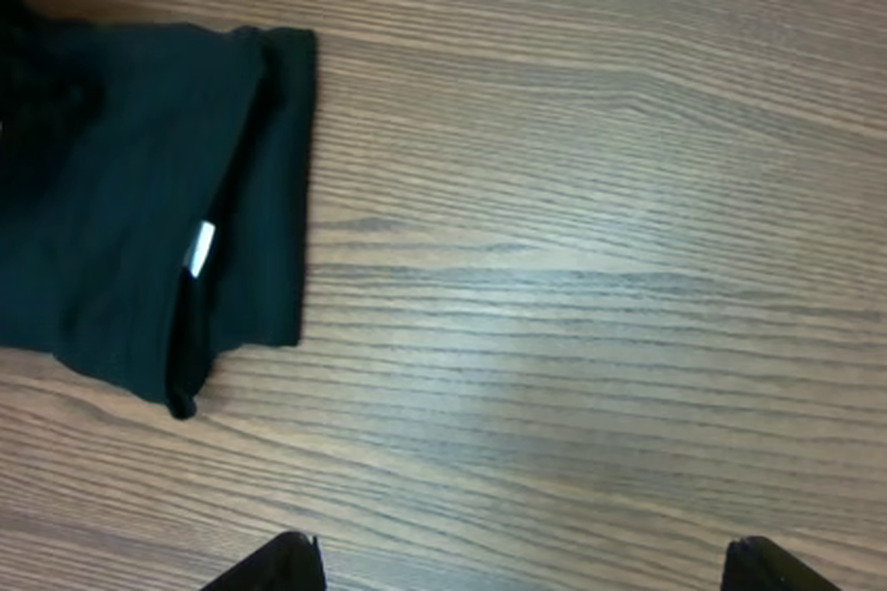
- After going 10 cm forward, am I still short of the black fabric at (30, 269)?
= Yep
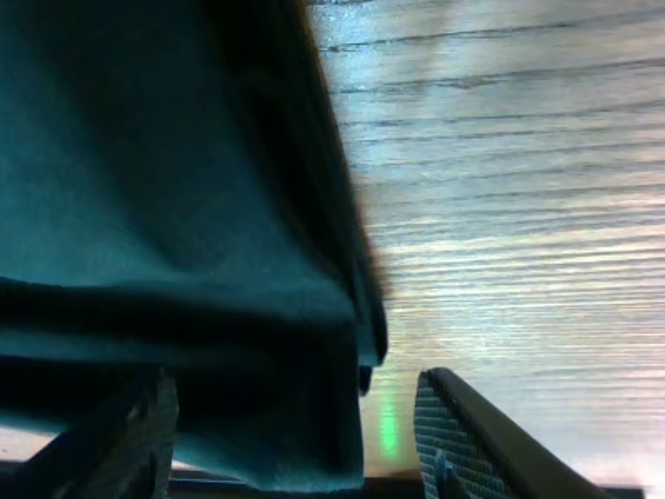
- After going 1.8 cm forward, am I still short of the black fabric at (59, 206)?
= Yep
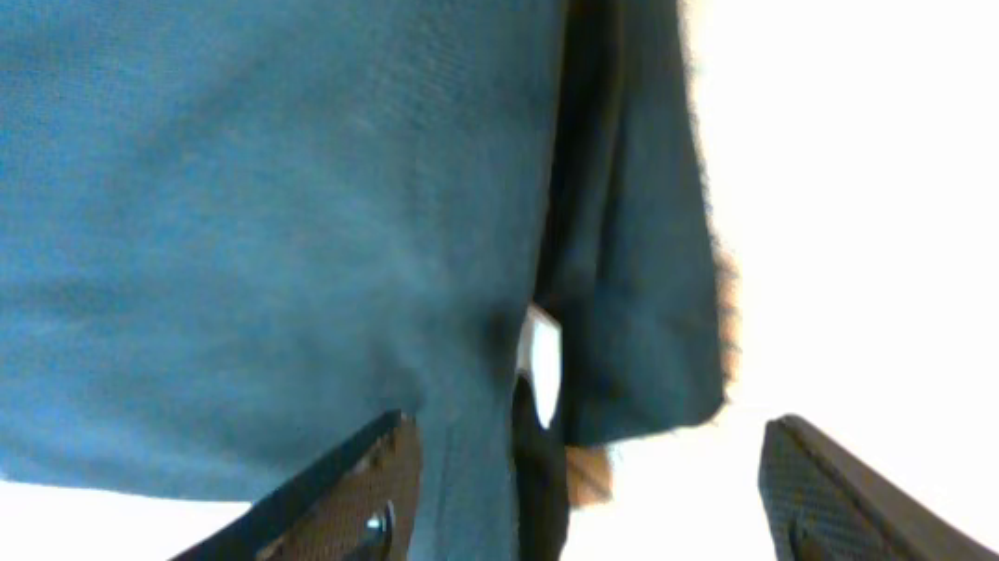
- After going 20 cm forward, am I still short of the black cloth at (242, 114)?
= Nope
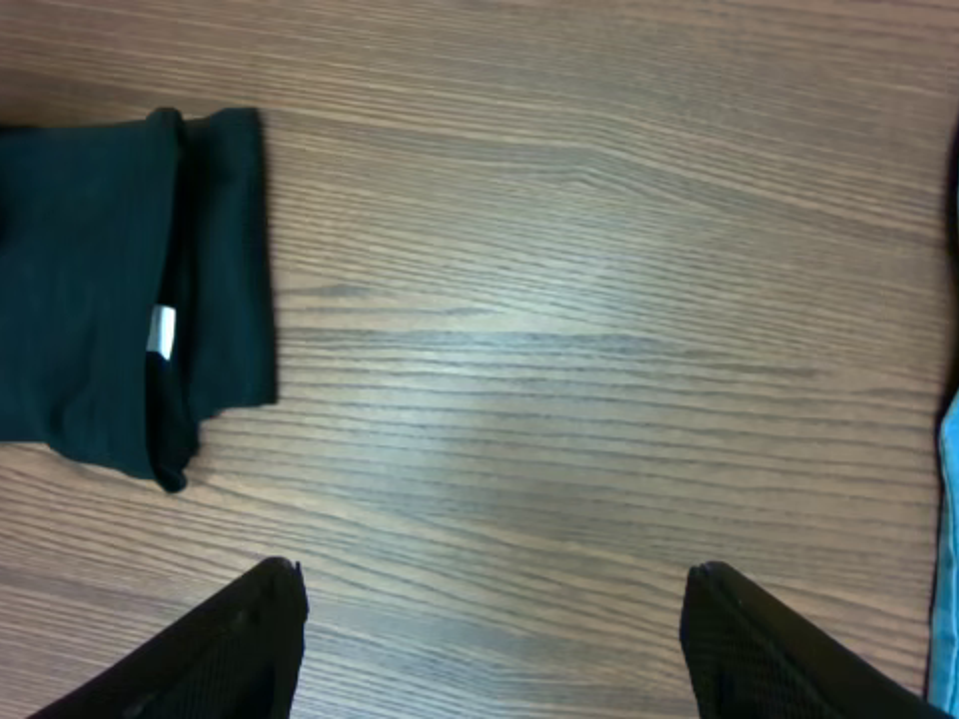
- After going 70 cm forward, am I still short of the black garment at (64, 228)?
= Nope
